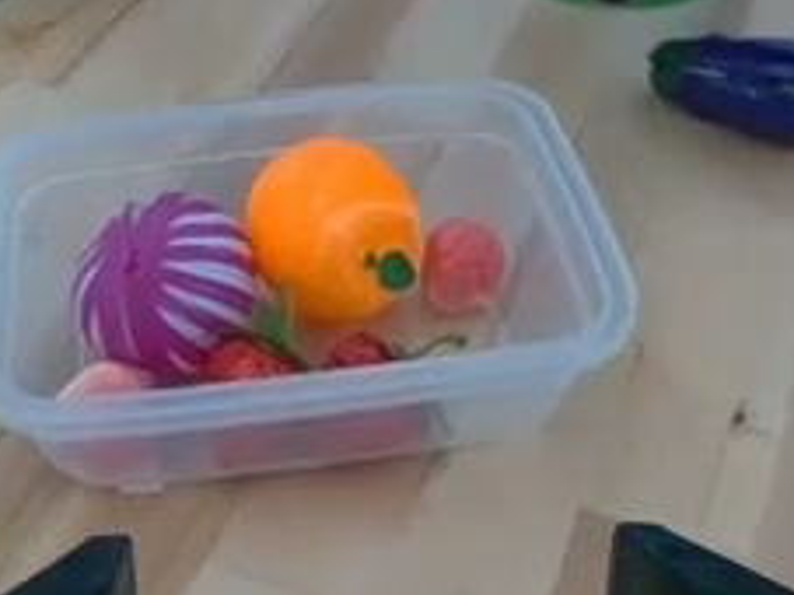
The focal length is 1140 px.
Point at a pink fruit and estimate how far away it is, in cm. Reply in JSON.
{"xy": [466, 253], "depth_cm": 35.4}
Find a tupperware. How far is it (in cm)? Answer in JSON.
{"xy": [473, 141], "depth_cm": 35.7}
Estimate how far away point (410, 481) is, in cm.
32.0
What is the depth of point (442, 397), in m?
0.278
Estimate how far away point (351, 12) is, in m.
0.483
